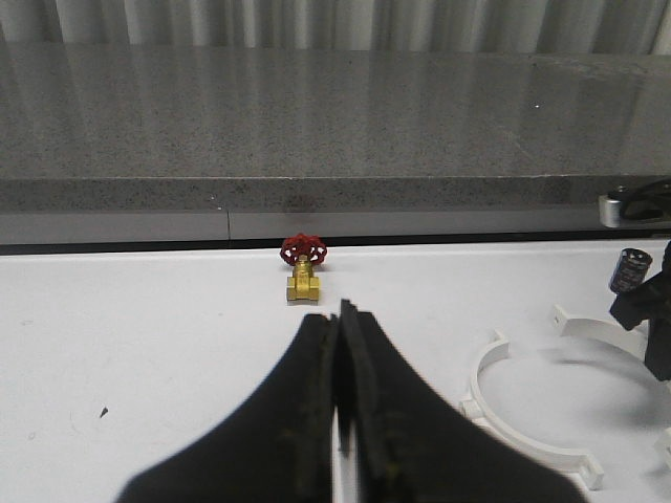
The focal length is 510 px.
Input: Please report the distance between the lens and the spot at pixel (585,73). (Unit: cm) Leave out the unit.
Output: 96.3
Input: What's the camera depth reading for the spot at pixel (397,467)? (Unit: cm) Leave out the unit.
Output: 6.3
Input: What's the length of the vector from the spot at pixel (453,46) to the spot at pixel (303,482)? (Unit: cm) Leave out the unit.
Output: 116.2
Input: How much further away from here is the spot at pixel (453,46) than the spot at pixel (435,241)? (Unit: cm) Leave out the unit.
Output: 47.7
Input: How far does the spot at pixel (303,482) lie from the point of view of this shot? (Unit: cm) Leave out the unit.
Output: 6.0
